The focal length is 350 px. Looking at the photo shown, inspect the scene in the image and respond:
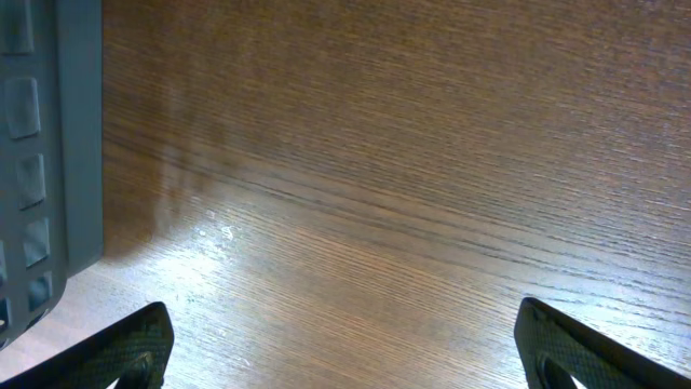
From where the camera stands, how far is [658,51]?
13.0cm

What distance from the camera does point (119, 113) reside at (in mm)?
205

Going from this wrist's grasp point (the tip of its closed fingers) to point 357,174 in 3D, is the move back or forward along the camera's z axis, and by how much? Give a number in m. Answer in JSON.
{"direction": "forward", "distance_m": 0.083}

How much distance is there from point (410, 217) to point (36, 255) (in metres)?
0.198

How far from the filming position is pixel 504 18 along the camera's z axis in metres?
0.139

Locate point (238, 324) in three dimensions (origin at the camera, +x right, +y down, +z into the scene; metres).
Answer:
(-0.074, 0.089, 0.239)

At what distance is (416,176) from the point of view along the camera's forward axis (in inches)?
6.74

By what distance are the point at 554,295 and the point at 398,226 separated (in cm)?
8.4

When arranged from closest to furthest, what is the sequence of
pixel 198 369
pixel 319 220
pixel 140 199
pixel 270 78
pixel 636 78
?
1. pixel 636 78
2. pixel 270 78
3. pixel 319 220
4. pixel 140 199
5. pixel 198 369

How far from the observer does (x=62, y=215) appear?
0.640 ft

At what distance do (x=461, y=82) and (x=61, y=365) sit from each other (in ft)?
0.513

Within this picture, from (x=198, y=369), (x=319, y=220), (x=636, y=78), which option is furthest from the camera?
(x=198, y=369)

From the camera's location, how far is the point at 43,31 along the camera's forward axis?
15.1 cm

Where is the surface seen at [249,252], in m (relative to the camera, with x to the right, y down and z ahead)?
(-0.059, 0.035, 0.215)

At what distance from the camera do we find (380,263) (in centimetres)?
19.3

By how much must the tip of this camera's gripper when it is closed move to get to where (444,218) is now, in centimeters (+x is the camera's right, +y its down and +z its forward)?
(5.0, -2.2, 7.9)

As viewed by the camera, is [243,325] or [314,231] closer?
[314,231]

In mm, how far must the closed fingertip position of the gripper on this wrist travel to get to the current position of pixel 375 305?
114

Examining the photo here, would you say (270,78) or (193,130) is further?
(193,130)

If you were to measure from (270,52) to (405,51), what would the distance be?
65mm

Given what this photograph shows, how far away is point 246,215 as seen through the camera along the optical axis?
20.6 centimetres

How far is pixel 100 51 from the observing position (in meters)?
0.192

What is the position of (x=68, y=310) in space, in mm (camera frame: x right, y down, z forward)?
(-230, 95, 287)

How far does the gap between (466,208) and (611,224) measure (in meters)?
0.062

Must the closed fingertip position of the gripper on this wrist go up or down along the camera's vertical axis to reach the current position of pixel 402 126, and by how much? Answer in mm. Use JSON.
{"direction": "up", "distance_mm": 66}

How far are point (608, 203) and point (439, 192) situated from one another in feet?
0.236
